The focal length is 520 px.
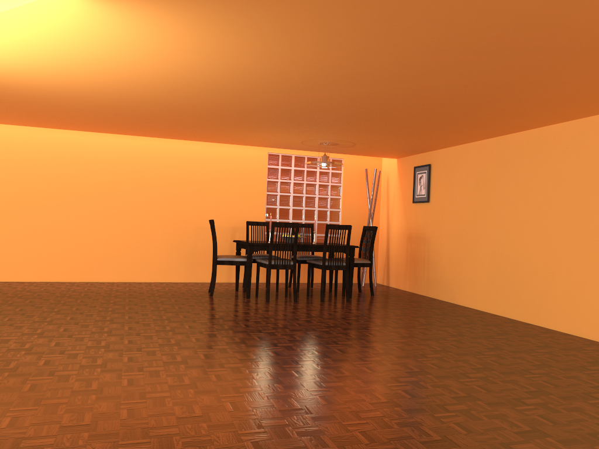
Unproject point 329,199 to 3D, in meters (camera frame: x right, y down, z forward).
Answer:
(0.40, -0.35, 7.10)

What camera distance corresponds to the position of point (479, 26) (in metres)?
2.34

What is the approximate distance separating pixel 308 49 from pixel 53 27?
1.28 meters

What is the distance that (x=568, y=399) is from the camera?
98.0 inches

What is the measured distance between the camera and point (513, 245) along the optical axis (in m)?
4.77

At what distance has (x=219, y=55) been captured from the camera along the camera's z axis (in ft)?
9.56

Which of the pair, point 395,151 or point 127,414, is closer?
point 127,414

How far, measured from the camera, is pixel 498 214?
499cm

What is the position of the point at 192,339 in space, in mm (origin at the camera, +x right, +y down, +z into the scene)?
(-706, 756, 3413)

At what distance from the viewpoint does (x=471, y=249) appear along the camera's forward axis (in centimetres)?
536

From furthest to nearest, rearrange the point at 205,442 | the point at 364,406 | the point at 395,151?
1. the point at 395,151
2. the point at 364,406
3. the point at 205,442

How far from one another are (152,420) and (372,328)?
230 centimetres

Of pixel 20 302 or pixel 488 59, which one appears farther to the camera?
pixel 20 302

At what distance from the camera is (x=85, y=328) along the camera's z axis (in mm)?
3617

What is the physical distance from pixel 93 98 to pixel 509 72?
3.05 meters

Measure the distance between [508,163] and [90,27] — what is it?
381 cm

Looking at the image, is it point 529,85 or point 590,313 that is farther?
point 590,313

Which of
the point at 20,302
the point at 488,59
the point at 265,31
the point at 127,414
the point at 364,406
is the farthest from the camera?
the point at 20,302

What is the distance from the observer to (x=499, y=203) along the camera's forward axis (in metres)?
4.97

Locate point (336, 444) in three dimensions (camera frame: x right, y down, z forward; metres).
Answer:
(0.13, 0.79, 1.87)

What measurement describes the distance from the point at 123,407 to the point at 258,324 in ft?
6.23

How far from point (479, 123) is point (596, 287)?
1606mm

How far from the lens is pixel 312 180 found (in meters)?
7.03
